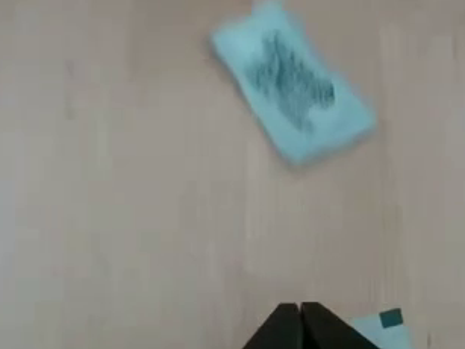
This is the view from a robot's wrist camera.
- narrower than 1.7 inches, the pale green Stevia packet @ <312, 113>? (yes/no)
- Yes
